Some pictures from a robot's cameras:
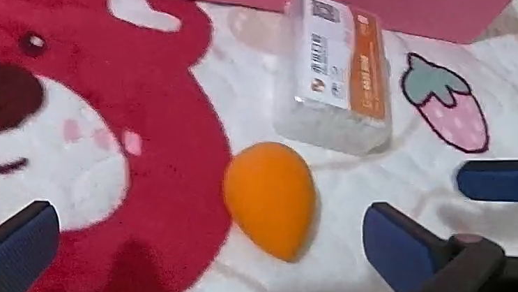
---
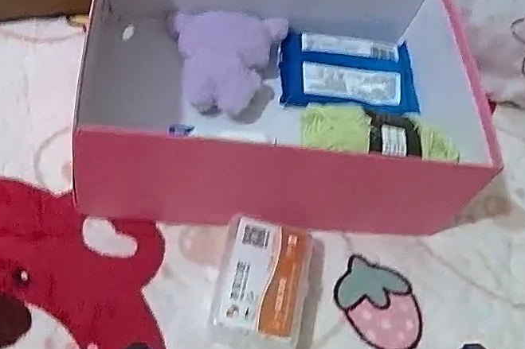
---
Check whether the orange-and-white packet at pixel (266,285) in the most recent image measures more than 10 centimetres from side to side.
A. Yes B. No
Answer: B
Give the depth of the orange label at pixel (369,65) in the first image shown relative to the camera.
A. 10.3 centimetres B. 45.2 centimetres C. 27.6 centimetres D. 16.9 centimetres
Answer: C
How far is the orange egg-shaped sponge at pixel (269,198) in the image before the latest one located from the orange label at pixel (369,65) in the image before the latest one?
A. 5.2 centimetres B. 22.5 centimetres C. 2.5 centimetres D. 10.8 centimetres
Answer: D
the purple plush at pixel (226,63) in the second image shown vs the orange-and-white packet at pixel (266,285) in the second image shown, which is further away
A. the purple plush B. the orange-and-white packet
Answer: A
